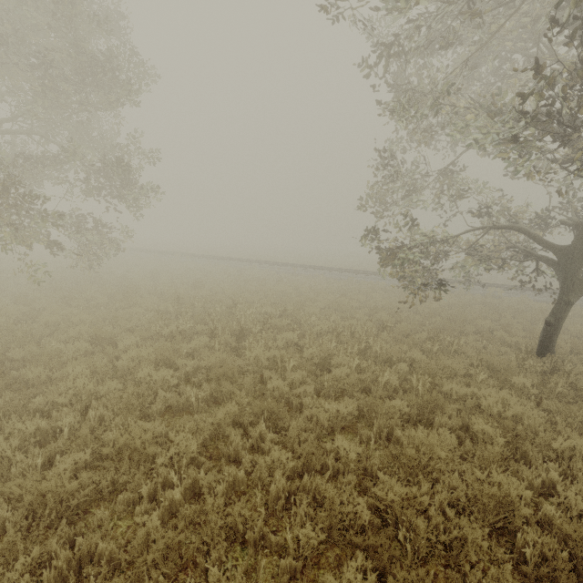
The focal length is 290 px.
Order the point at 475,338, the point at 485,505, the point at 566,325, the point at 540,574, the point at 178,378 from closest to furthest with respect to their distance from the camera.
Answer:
the point at 540,574 → the point at 485,505 → the point at 178,378 → the point at 475,338 → the point at 566,325

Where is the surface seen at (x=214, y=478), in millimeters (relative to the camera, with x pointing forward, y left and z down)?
(4031, 1065, 2589)

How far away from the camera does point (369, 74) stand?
8.50m

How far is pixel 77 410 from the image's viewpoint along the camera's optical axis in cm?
554

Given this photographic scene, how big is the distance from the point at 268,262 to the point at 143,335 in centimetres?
1918

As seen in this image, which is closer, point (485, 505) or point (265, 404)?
point (485, 505)

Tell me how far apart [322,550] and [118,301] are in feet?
36.7

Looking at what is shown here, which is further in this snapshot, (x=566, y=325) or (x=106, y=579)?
(x=566, y=325)

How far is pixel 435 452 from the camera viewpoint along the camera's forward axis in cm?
444

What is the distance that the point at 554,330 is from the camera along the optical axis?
8656 millimetres

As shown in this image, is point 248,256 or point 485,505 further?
point 248,256

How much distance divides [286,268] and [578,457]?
2225cm

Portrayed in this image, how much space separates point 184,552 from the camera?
3.12m

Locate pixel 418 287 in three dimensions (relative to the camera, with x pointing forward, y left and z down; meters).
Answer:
(9.26, -4.04, -0.13)

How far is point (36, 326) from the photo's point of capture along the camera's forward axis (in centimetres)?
885

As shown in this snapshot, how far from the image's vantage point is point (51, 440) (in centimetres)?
487

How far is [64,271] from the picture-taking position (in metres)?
17.7

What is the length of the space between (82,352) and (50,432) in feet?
10.9

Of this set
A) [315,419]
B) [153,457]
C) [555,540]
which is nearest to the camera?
[555,540]

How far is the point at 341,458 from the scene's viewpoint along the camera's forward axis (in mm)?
4684

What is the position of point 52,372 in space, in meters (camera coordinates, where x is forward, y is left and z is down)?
(6.13, 5.03, 1.70)

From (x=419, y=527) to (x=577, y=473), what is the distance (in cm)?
311
